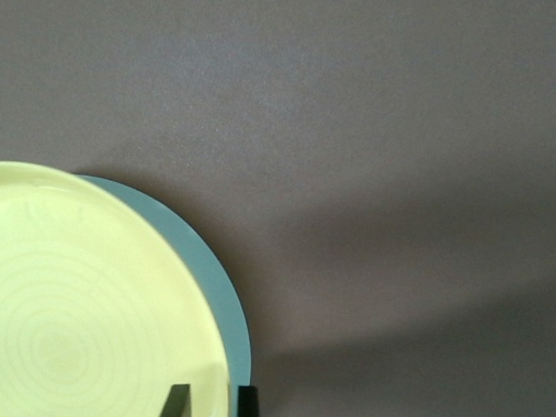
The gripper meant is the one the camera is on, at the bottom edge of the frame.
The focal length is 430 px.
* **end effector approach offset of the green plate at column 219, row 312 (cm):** 3.9
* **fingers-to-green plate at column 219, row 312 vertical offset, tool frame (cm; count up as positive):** +3.0
